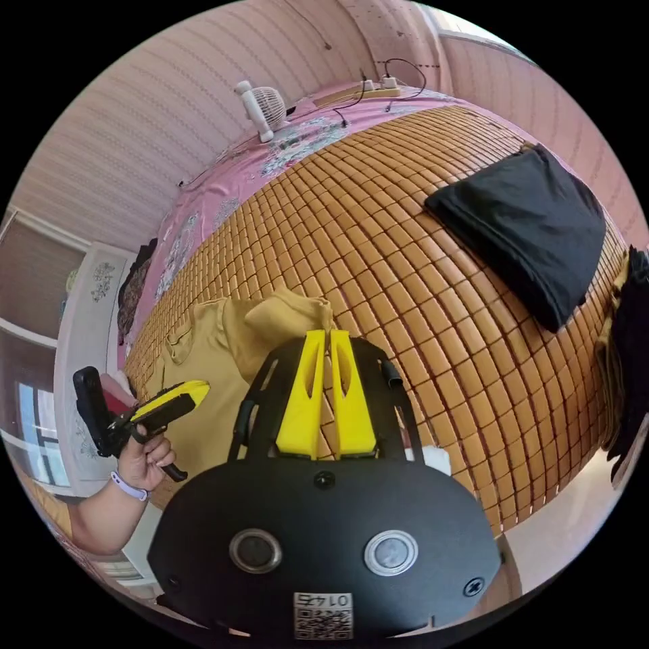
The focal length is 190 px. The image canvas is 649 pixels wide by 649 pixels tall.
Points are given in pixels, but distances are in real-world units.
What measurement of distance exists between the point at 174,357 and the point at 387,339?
45.9cm

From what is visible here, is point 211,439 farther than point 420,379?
Yes

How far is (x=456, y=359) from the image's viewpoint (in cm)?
15.4

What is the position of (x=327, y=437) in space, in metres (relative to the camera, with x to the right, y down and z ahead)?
(0.002, 0.117, 0.190)

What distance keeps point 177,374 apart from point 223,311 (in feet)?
0.710

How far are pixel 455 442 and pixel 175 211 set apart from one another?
137.5cm

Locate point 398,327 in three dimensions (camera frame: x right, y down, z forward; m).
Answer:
(0.074, -0.004, 0.184)

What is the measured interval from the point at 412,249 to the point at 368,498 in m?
0.226

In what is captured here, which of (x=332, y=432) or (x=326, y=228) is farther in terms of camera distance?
(x=326, y=228)

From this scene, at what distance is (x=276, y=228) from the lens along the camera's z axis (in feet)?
0.974

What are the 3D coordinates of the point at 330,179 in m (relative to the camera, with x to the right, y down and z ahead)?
(0.009, -0.267, 0.272)

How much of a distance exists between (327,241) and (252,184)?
362 mm

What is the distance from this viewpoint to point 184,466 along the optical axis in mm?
288

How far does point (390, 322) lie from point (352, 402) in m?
0.135

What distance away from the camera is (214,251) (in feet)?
1.224

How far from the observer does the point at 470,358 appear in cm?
14.9

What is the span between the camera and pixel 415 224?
19.7 cm

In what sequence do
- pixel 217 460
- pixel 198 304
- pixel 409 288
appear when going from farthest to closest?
pixel 198 304 → pixel 217 460 → pixel 409 288

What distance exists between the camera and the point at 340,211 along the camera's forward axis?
0.247 meters

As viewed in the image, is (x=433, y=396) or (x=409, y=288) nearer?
(x=433, y=396)

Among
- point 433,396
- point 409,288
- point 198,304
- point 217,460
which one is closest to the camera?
point 433,396

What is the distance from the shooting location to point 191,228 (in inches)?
19.84

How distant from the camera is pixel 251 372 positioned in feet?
0.822
